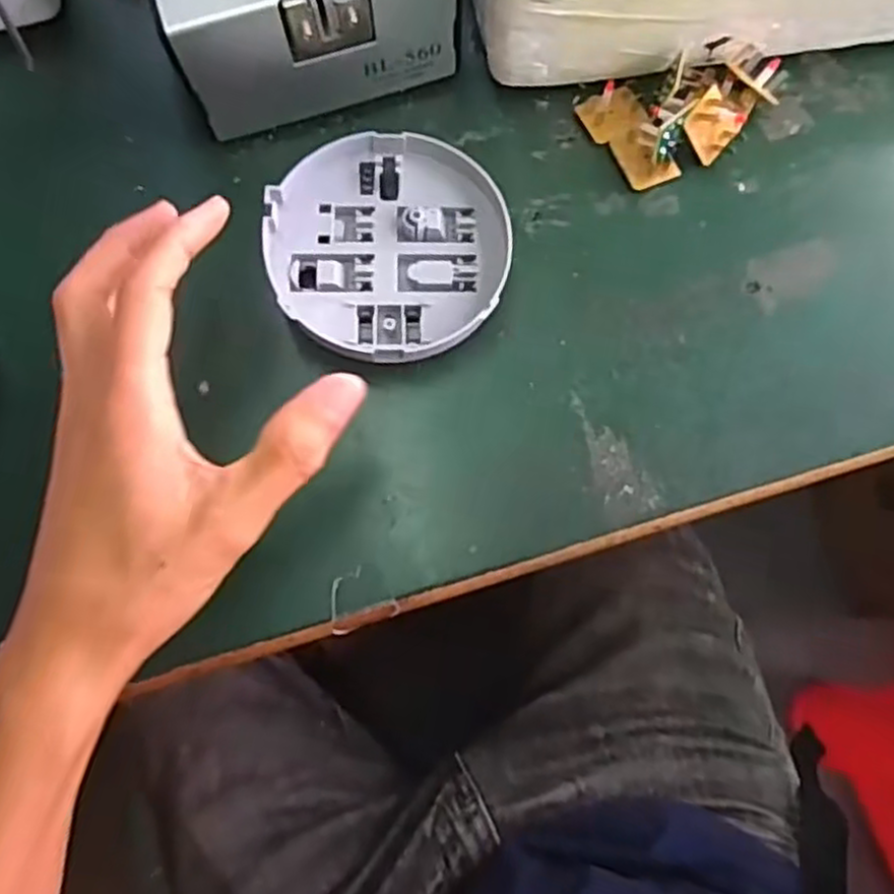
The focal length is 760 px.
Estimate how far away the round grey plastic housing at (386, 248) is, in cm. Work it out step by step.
Opposite edges: (262, 248), (513, 248)
Physical size ≈ 11.1 cm
Size in the image = 513 − 262 = 251 px
Depth = focal length × physical size ÷ size in the image = 760 × 11.1 ÷ 251 = 33.6 cm
